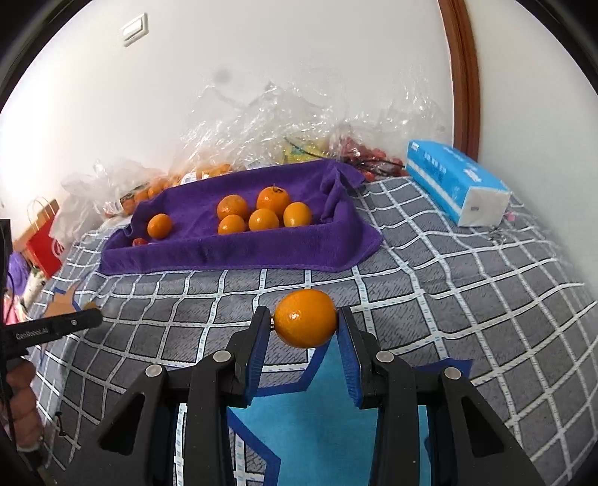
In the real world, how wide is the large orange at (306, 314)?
3 cm
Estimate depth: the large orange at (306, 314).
11 cm
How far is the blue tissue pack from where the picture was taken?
20 cm
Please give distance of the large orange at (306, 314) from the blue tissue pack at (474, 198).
23 cm
